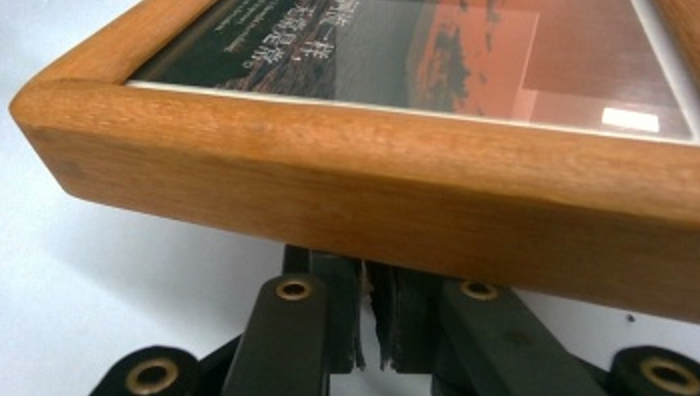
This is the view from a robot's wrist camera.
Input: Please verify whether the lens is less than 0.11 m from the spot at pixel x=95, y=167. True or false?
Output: True
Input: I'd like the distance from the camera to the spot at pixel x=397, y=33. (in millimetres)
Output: 82
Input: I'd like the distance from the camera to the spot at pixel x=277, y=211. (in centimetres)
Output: 6.2
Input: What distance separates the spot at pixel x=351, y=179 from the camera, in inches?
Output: 2.1
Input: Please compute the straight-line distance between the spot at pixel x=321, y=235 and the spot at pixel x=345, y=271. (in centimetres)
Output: 1.0
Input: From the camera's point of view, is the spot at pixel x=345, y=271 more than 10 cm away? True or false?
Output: False
